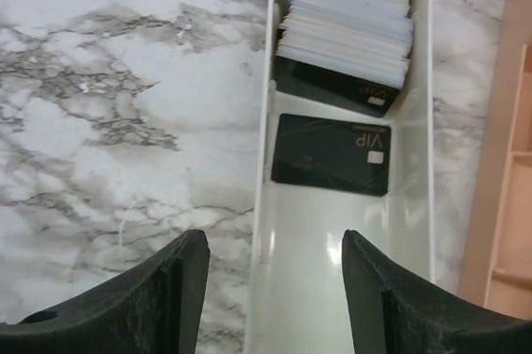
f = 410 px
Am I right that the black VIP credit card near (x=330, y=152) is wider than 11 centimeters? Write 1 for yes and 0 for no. 0
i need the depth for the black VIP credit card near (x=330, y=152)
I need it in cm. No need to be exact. Approximately 31 centimeters.
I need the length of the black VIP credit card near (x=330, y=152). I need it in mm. Roughly 87 millimeters at its longest.
